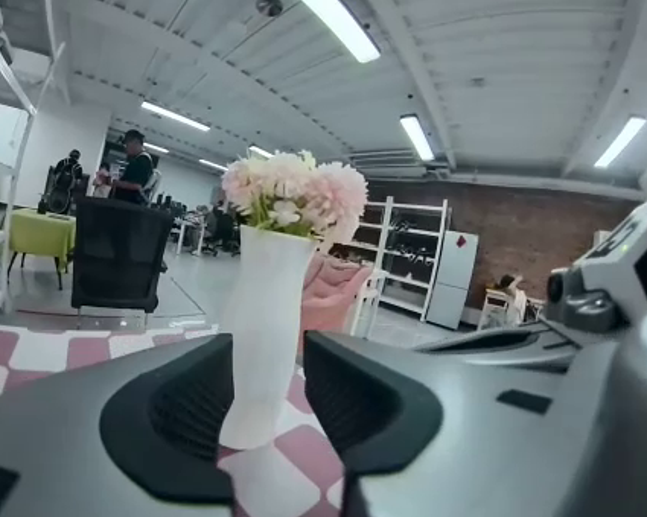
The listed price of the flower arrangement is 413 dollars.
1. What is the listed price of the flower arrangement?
413 dollars
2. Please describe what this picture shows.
The picture shows a white vase of pale pink flowers standing on a checked tablecloth between two dark gripper fingers, with a large indoor workspace in the background.
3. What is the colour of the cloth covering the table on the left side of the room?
The cloth is yellowish green.
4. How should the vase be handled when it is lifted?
Grip it gently and keep it upright.
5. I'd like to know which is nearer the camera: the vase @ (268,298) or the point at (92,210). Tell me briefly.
Should be the vase @ (268,298).
